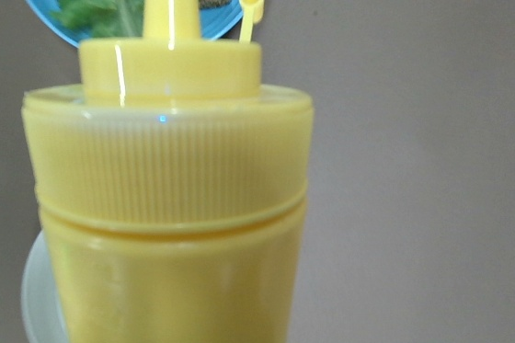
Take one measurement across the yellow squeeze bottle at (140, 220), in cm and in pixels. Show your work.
Physical size: about 6.6 cm
Edge pixels: (41, 220), (303, 220)
Apparent size = 303 - 41 = 262 px
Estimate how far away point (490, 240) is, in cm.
28.3
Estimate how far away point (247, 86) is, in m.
0.09
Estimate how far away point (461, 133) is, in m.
0.27
